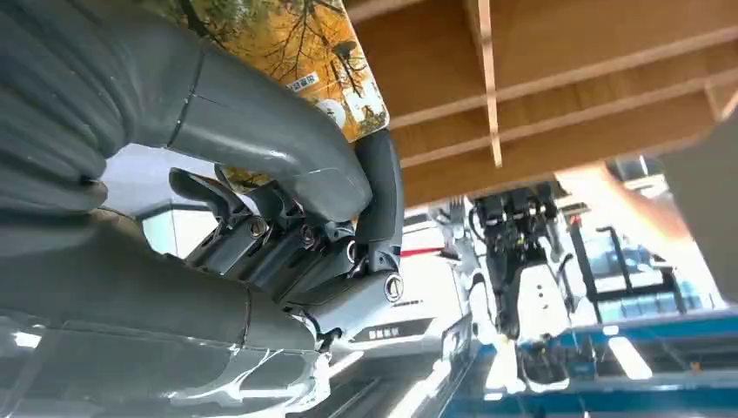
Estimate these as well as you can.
- Tell me the distance from the viewpoint to the spot at pixel (522, 349). Measure in m.
= 2.06
- what's the real distance the spot at pixel (508, 294) to the spot at pixel (522, 293)
Measure in m.
= 0.08
- Please report the distance between the lens and the spot at pixel (501, 251). Measure in m.
= 2.08
- How far does the camera sit from the spot at pixel (560, 255)? Measure in m.
= 2.11
- Estimate the distance from the camera to the spot at pixel (497, 319). Measure in m.
= 2.04
- Please report the distance between the lens and the spot at pixel (432, 279). Measure in m.
= 7.59
- Let me know whether the spot at pixel (522, 293) is farther from the camera than 0.9 metres.
= Yes.
